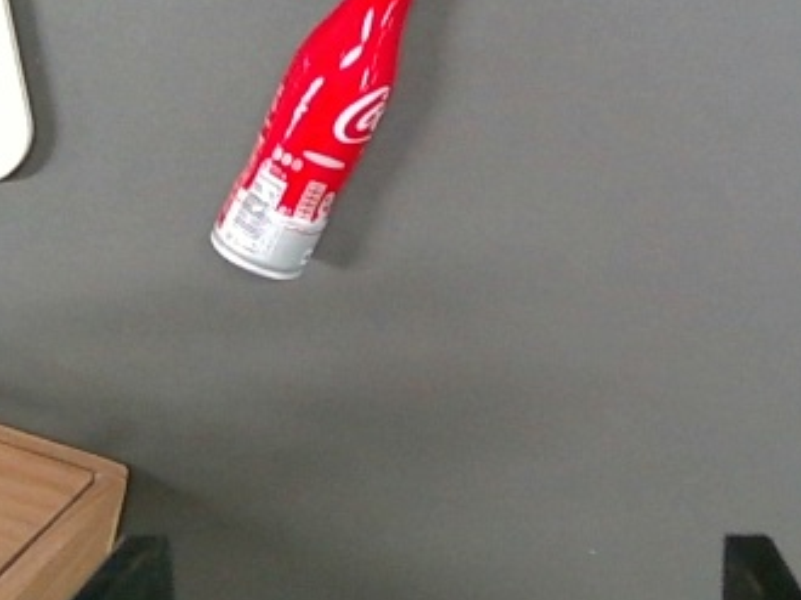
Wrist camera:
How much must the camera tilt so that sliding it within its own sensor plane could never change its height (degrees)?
20°
